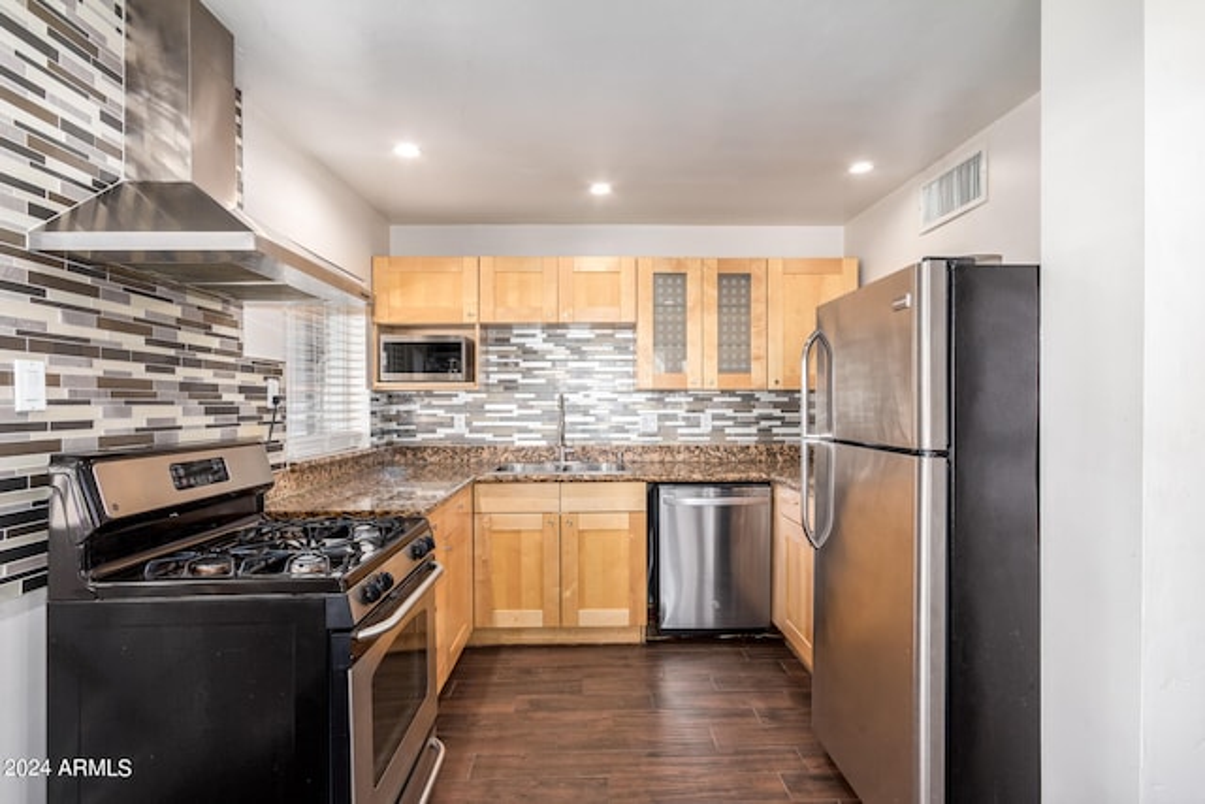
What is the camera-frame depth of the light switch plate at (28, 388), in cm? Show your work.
Edges: (30, 359), (30, 411)
Physical size across the line of sight ≈ 11.6 cm
Apparent size = 411 − 359 = 52 px
Focal length ≈ 620 px
Depth = focal length × physical size / apparent size = 620 × 11.6 / 52 = 138.3 cm
